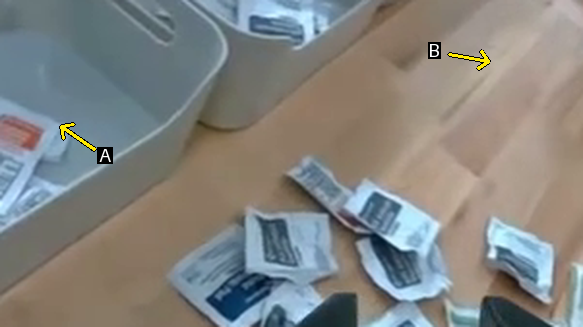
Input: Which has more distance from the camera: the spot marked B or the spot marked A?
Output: The spot marked B
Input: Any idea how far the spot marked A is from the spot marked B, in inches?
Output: 13.6 inches
